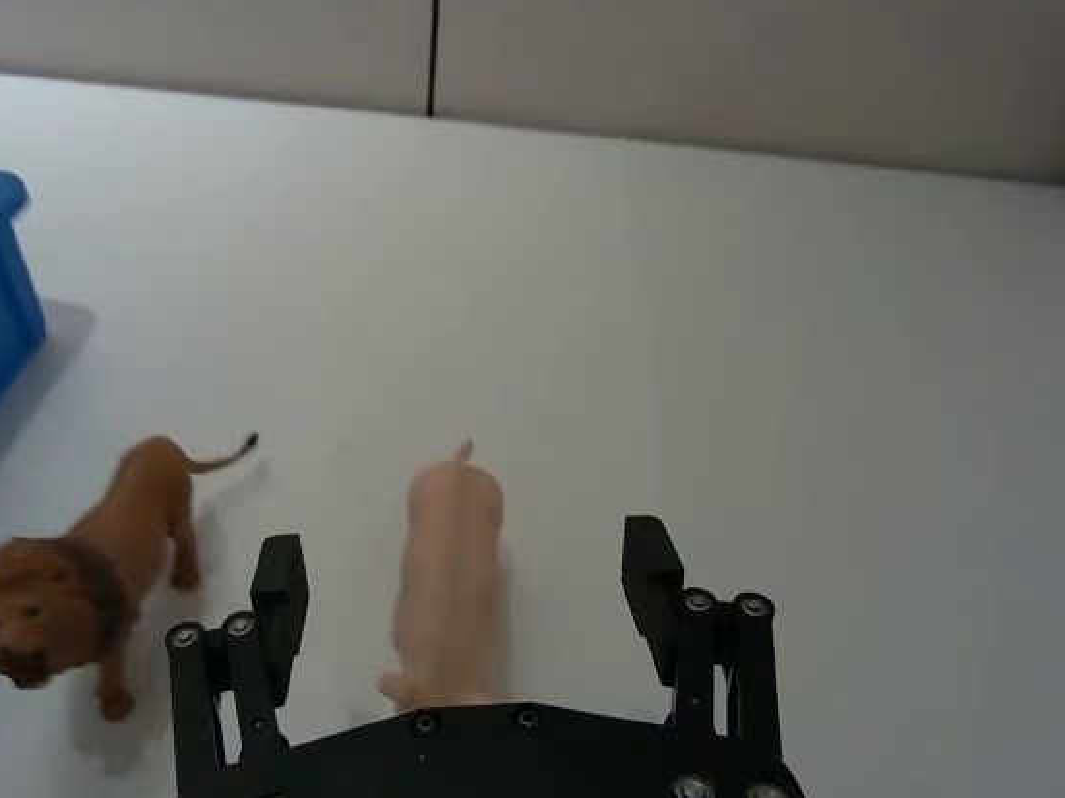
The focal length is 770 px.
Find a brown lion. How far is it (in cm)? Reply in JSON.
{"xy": [55, 603], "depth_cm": 17.2}
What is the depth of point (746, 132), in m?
0.49
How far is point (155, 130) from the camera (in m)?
0.47
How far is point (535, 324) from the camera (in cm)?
35.8
